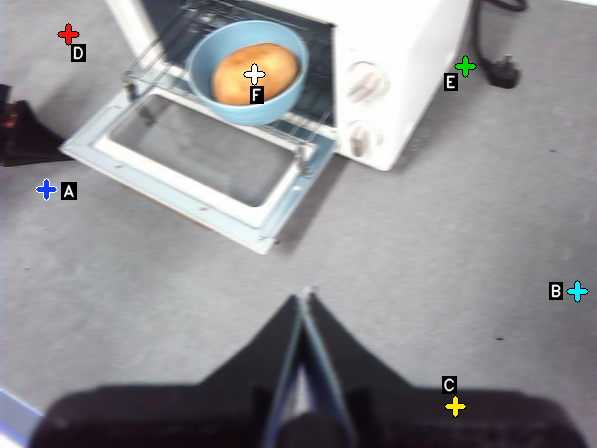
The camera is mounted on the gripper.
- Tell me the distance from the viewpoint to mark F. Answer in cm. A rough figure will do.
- around 41 cm
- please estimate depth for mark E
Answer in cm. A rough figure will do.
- around 59 cm
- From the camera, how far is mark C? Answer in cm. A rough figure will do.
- around 6 cm
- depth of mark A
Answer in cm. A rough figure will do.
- around 54 cm
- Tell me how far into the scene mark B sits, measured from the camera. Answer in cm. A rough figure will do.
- around 43 cm
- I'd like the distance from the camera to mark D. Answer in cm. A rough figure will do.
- around 68 cm
